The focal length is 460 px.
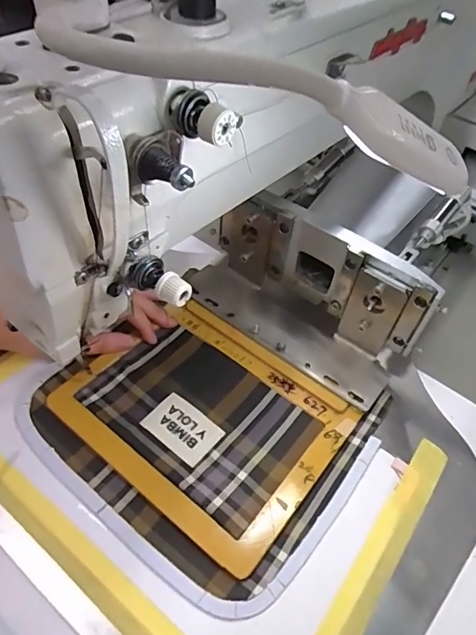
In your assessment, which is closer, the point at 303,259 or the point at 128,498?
the point at 128,498

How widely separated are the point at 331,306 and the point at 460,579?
234 mm

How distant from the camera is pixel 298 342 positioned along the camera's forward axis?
458mm

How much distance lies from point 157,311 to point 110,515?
18.4cm

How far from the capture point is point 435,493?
36.2 cm

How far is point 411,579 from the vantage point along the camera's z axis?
321mm

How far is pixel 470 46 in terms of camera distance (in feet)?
1.770

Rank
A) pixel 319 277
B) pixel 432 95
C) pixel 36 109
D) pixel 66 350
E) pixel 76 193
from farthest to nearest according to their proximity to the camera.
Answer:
pixel 432 95 > pixel 319 277 > pixel 66 350 > pixel 76 193 > pixel 36 109

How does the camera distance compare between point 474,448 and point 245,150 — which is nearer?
point 245,150

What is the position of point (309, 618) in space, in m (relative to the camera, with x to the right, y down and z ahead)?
(0.047, 0.197, 0.302)

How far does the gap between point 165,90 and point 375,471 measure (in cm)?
31.3

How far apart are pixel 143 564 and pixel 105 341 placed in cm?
18.4

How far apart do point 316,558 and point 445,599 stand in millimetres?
90

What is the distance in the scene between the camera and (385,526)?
1.124ft

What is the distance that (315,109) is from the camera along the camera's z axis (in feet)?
1.172

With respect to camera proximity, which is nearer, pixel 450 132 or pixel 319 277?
pixel 319 277

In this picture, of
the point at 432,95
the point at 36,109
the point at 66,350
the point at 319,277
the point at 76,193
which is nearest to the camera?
the point at 36,109

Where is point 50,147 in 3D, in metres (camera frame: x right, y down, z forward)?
(-0.086, -0.078, 0.212)

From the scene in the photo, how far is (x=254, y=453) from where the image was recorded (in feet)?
1.221

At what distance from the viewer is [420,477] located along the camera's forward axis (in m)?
0.370

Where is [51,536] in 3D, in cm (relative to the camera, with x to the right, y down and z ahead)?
(-13.0, 15.3, 32.3)

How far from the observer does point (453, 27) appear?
471mm

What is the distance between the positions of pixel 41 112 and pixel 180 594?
11.73 inches
